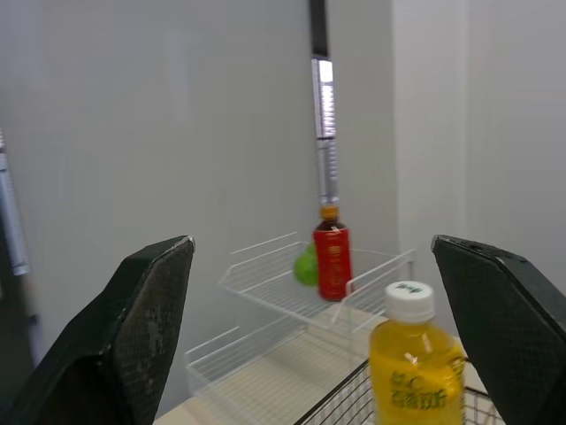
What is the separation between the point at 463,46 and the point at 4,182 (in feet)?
3.117

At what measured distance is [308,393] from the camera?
562 millimetres

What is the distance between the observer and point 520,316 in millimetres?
66

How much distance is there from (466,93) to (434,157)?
0.178 metres

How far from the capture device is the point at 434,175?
820mm

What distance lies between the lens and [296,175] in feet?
3.008

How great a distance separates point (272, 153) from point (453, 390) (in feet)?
2.317

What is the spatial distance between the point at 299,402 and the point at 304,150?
0.605 meters

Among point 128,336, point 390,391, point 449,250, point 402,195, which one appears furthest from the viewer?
point 402,195

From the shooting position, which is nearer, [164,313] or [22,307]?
[164,313]

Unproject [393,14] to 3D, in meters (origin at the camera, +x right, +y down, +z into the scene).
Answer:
(0.226, -0.408, 0.707)

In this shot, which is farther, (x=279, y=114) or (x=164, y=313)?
(x=279, y=114)

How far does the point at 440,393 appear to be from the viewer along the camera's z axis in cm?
21.0

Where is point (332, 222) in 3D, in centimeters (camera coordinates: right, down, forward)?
(7.7, 1.5, 54.7)

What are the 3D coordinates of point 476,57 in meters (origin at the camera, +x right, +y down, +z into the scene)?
(0.450, -0.363, 0.804)

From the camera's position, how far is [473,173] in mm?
837

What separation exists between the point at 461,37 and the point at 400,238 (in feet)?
1.676

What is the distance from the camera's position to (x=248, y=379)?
618 mm

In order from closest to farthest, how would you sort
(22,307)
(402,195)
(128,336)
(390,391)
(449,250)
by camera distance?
(128,336) < (449,250) < (390,391) < (22,307) < (402,195)

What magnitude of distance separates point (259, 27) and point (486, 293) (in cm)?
85.6

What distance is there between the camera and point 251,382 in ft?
1.993

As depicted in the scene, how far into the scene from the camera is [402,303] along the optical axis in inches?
8.37
